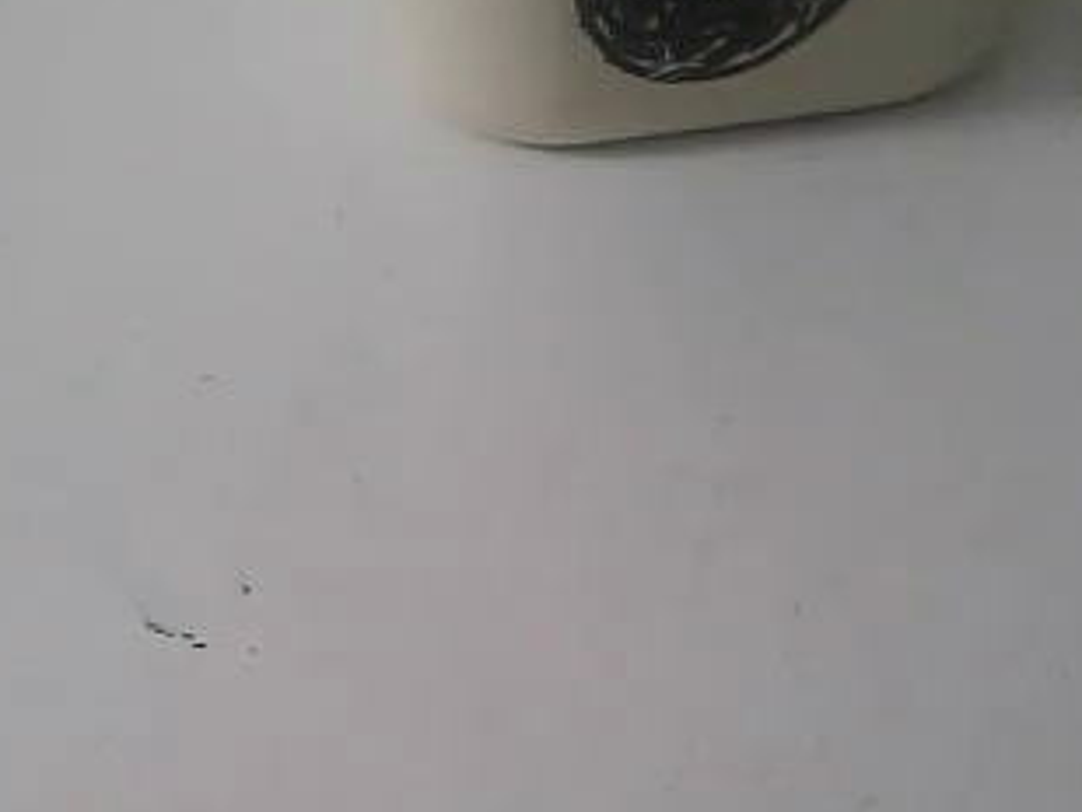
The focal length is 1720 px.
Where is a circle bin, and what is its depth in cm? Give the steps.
Pixel: (702, 1)
Edges: (407, 19), (1006, 19)
Apparent span = 1006 − 407 = 599 px
True span ≈ 12.3 cm
Distance = focal length × true span / apparent span = 1720 × 12.3 / 599 = 35.3 cm
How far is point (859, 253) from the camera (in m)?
0.365
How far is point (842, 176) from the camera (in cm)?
38.0
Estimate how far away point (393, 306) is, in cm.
36.6
